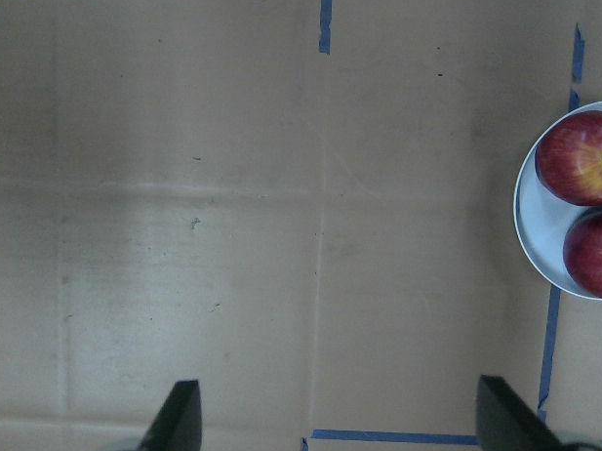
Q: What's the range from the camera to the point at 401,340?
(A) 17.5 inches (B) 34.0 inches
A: A
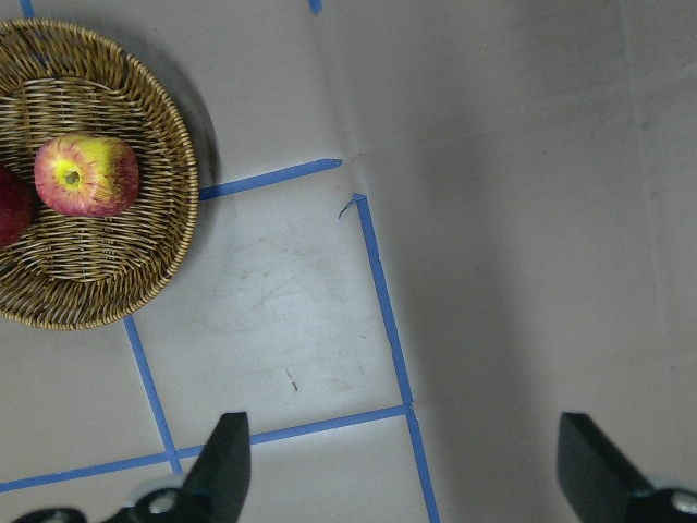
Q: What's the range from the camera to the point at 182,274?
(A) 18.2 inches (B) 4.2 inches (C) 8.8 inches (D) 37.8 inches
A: A
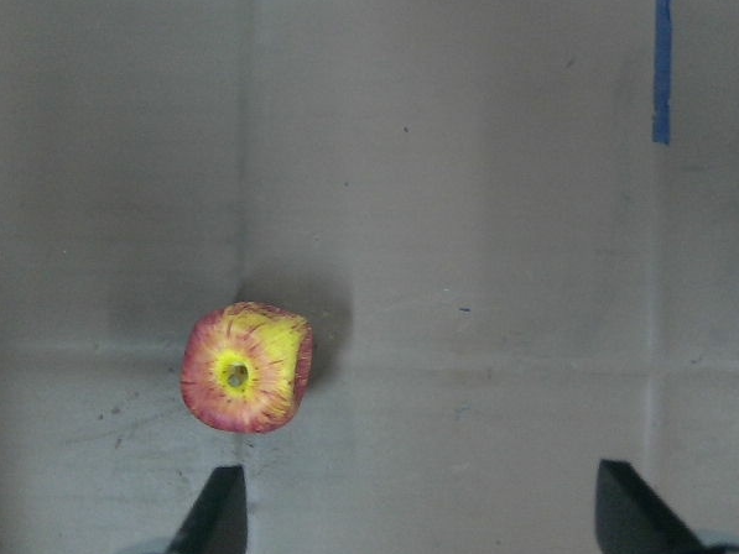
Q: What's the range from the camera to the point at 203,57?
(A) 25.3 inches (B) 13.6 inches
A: B
